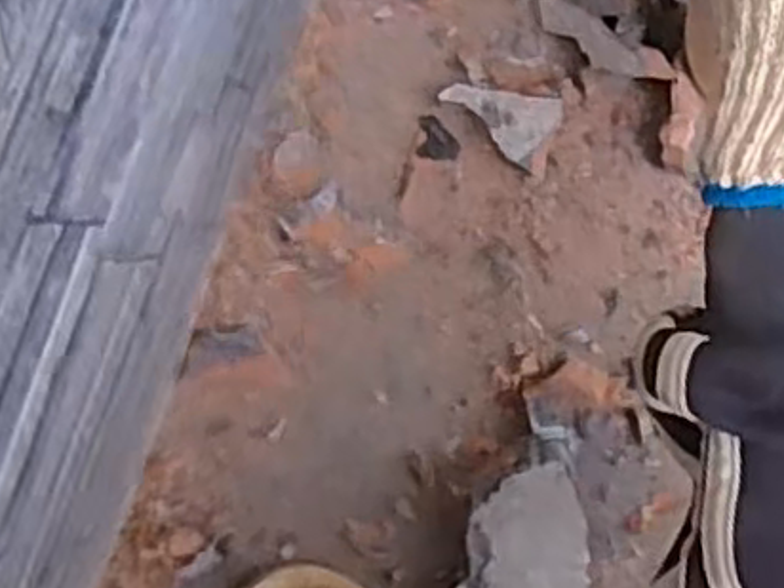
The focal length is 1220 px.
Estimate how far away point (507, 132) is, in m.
0.521
